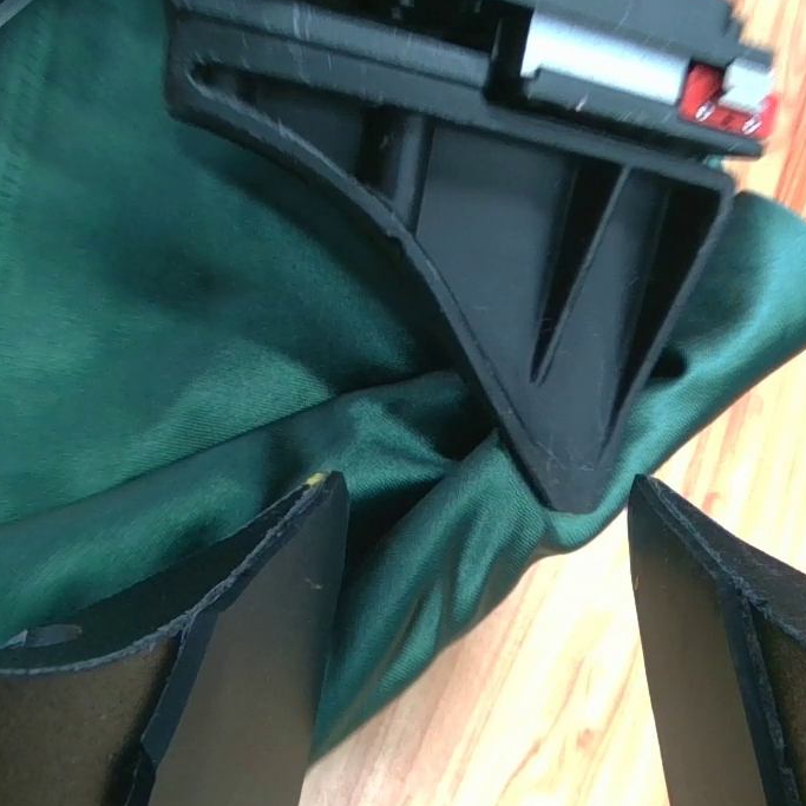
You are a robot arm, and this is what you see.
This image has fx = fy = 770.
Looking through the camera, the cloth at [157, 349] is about 168 mm away.
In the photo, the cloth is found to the left of the gripper.
